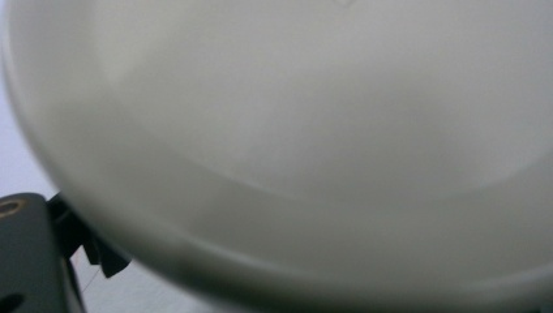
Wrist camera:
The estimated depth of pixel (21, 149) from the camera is 18.2 cm.
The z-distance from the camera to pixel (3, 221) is 6.2 cm.
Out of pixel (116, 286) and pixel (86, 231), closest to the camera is pixel (86, 231).
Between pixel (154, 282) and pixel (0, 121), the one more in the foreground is pixel (154, 282).
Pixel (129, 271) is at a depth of 15.2 cm.
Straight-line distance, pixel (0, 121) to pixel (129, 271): 14.4 cm.
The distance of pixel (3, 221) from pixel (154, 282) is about 10.3 cm.
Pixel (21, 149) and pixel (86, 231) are 16.3 cm apart.
